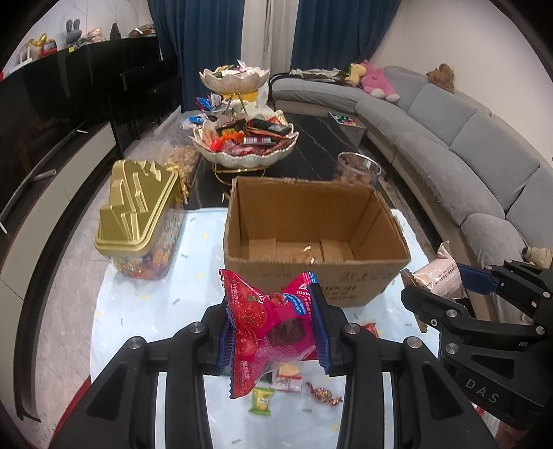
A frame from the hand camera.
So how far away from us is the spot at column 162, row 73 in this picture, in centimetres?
It's roughly 144.8 cm from the lens.
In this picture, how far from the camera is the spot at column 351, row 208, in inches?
13.9 in from the camera.
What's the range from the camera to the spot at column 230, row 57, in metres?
Roughly 1.691 m.
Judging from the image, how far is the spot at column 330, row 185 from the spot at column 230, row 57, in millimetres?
It comes to 2392 mm.
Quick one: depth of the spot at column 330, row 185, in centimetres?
Its depth is about 31.9 cm.
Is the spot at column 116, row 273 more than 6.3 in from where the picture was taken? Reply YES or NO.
YES
